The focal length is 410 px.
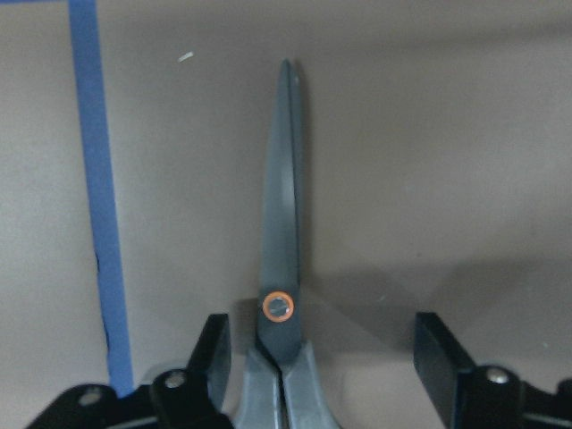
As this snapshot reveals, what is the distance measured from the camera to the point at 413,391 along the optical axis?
0.503 ft

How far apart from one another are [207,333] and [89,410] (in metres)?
0.047

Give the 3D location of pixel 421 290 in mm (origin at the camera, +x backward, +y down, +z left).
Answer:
(-149, 28, -47)

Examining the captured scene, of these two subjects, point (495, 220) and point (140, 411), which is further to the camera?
point (495, 220)

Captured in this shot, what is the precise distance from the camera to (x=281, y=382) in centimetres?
15.3

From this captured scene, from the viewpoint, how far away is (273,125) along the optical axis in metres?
0.143

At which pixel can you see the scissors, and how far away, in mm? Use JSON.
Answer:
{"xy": [284, 205], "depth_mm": 144}

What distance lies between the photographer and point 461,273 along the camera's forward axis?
0.483 feet

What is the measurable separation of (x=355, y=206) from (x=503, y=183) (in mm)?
51

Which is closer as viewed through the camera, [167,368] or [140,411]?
[140,411]

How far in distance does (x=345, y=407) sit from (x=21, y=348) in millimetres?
130

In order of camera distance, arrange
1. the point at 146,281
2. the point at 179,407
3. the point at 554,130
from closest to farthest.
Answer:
the point at 179,407 < the point at 554,130 < the point at 146,281

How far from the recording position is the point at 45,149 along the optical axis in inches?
6.02

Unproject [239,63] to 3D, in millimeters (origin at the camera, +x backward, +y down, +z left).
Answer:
(-143, -52, 18)

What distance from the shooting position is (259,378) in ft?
0.494

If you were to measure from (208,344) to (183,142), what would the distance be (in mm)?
71

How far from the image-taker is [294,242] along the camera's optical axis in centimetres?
14.6

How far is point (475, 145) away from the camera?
0.140 metres
